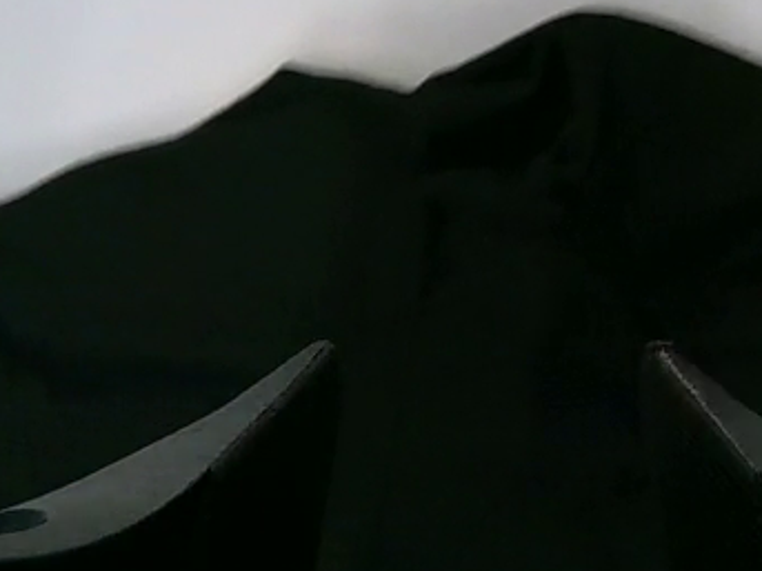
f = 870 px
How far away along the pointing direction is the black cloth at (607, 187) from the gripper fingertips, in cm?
The forward distance from the fingertips along the tool axis to the black cloth at (607, 187) is 10.0 cm.

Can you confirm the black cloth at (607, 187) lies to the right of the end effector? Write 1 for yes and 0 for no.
1

